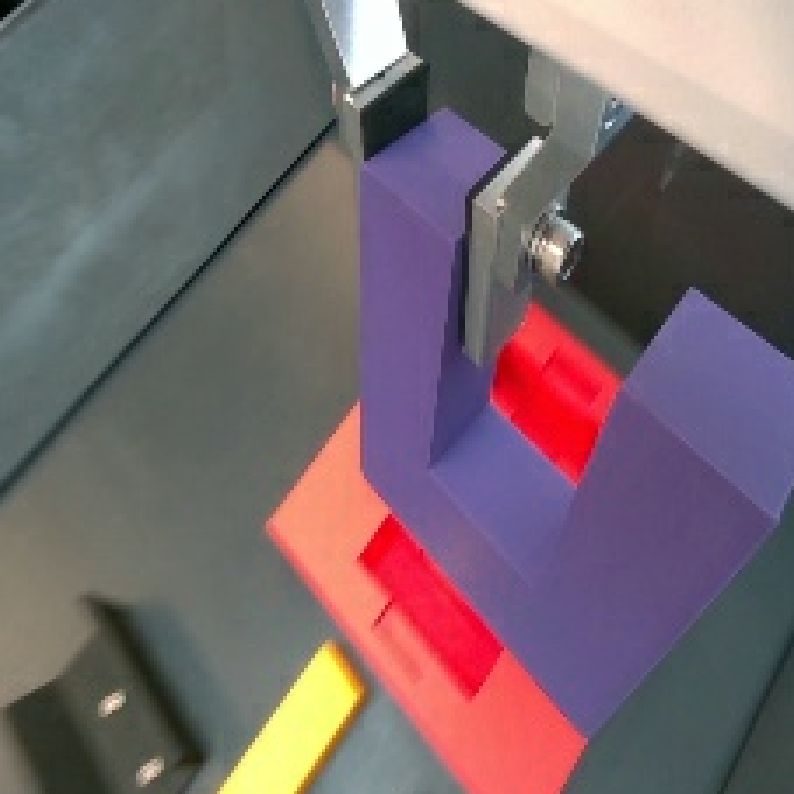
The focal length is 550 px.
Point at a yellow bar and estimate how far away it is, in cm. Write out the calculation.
Pixel: (285, 757)
Opposite edges: (258, 741), (309, 777)
Size in pixels = sqrt((309 - 258)**2 + (777 - 741)**2) = 62 px
Physical size ~ 3.9 cm
Distance = focal length * physical size / size in pixels = 550 * 3.9 / 62 = 34.6 cm
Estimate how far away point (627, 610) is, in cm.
12.3
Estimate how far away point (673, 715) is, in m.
0.38
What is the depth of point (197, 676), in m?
0.42
